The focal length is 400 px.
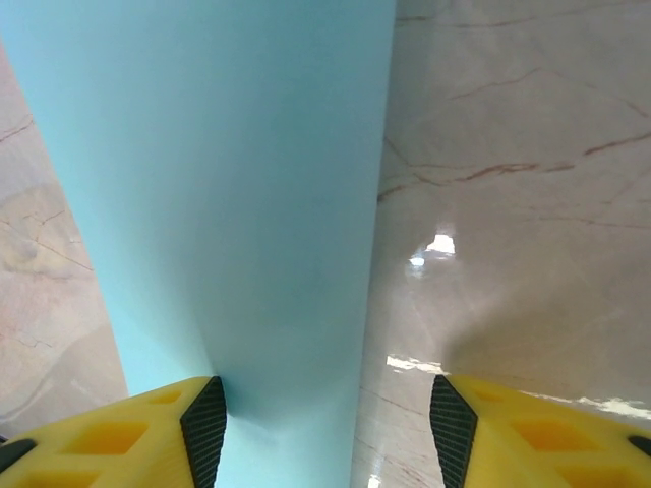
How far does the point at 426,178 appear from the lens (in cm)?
7.4

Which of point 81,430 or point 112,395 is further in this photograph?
point 112,395

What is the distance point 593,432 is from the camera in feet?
0.20

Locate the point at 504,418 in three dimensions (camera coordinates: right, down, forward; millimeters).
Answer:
(31, 30, 68)

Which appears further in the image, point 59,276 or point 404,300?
point 59,276

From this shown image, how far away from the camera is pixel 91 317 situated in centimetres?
16.3

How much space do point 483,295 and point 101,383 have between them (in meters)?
0.19

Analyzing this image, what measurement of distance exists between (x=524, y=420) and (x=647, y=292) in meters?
0.03

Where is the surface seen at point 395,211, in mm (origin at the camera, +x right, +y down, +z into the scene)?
(15, -7, 80)

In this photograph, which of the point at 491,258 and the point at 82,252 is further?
the point at 82,252

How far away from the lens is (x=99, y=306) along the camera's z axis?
0.15 metres

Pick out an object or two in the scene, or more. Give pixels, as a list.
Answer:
- paper (225,183)

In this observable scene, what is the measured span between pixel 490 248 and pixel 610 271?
0.02 m

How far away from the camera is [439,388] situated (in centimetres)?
8.6

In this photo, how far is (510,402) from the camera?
0.241 feet

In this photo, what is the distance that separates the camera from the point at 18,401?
0.28m

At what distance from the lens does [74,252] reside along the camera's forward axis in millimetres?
143
